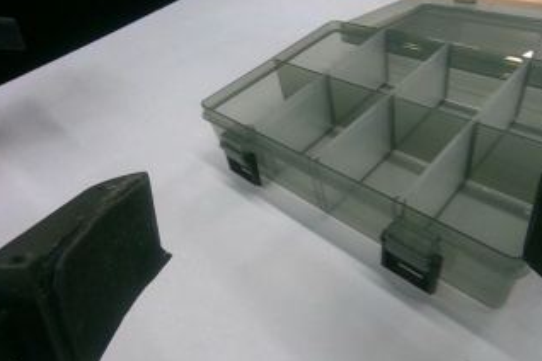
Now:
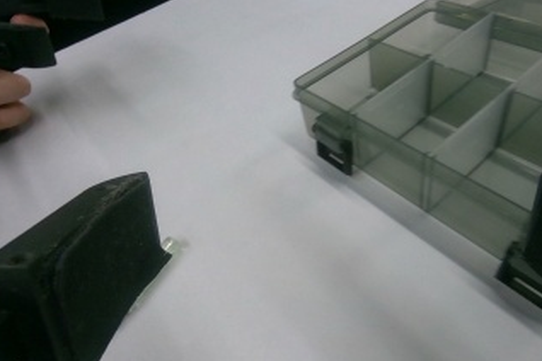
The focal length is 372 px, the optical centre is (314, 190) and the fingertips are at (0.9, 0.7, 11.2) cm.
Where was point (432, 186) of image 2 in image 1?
[323, 187]
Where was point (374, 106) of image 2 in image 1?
[271, 120]
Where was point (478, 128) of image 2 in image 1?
[362, 132]
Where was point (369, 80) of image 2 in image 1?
[282, 98]
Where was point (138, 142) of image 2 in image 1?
[66, 170]
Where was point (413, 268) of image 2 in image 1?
[313, 265]
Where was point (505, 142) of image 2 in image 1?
[400, 143]
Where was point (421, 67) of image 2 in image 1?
[316, 82]
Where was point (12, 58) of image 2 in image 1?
out of view
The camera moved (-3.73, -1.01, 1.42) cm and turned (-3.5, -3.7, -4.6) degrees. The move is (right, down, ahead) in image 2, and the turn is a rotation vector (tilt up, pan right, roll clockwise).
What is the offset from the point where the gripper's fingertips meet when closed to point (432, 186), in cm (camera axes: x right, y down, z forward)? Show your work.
In image 1: (323, 187)
Lens distortion: small
Without the rotation = (323, 187) rotated by (3.5, 3.7, 4.6) degrees = (348, 166)
Parallax in x = 348 − 432 = -84 px
Pixels from centre = 348 − 314 = 34 px
Depth = (focal length × move right − pixels from centre × move ahead) ÷ parallax = (372 × (-3.73) − 34 × 1.42) ÷ (-84) = (-1387.56 − 48.28) ÷ (-84) = -1435.84 ÷ (-84) = 17.1 cm
Right of the camera = (x − centre x) × depth ÷ focal length = (432 − 314) × 17.1 ÷ 372 = 5.4 cm
Down from the camera = (y − centre y) × depth ÷ focal length = (186 − 190) × 17.1 ÷ 372 = -0.2 cm
From the fingertips = (right, down, depth) − fingertips = (5.4, -0.2, 17.1) − (0.9, 0.7, 11.2) = (4.5, -0.9, 5.9) cm
Would closing now pinch that exact spot? no
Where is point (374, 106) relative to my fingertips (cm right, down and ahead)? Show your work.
In image 1: (271, 120)
Lens distortion: small
Without the rotation = (271, 120) rotated by (3.5, 3.7, 4.6) degrees = (301, 94)
Parallax in x = 301 − 374 = -73 px
Pixels from centre = 301 − 314 = -13 px
Depth = (focal length × move right − pixels from centre × move ahead) ÷ parallax = (372 × (-3.73) − (-13) × 1.42) ÷ (-73) = (-1387.56 − (-18.46)) ÷ (-73) = -1369.1 ÷ (-73) = 18.8 cm
Right of the camera = (x − centre x) × depth ÷ focal length = (374 − 314) × 18.8 ÷ 372 = 3.0 cm
Down from the camera = (y − centre y) × depth ÷ focal length = (106 − 190) × 18.8 ÷ 372 = -4.2 cm
From the fingertips = (right, down, depth) − fingertips = (3.0, -4.2, 18.8) − (0.9, 0.7, 11.2) = (2.1, -4.9, 7.6) cm
Would closing now pinch that exact spot? no
